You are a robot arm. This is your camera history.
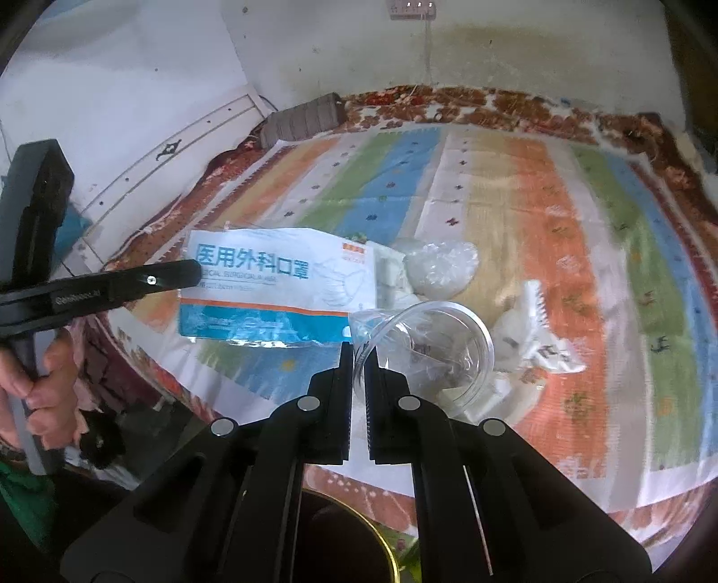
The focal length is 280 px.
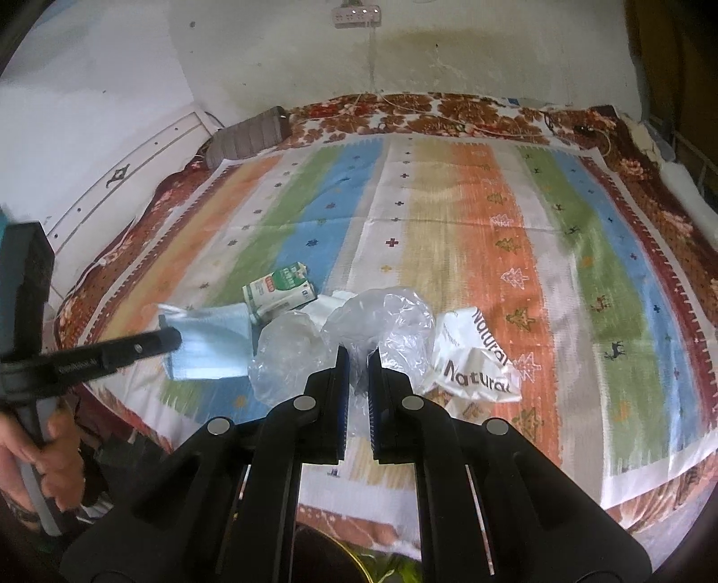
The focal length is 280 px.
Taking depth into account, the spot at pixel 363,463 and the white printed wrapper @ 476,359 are 6.0 in apart.
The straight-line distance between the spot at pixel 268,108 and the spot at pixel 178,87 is 22.9 in.
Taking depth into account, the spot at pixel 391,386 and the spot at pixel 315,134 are 39.7 in apart.
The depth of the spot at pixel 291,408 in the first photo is 3.0 in.
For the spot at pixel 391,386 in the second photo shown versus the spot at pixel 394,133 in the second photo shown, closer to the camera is the spot at pixel 391,386 in the second photo shown.
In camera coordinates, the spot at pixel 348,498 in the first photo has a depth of 8.7 in.
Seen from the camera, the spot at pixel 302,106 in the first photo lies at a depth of 41.4 in.
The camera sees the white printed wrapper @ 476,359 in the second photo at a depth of 9.7 in.
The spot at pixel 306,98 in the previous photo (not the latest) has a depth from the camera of 45.8 in.
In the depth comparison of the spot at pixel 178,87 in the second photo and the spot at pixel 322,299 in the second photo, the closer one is the spot at pixel 322,299 in the second photo.
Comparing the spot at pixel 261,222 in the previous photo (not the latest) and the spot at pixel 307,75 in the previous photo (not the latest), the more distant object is the spot at pixel 307,75 in the previous photo (not the latest).
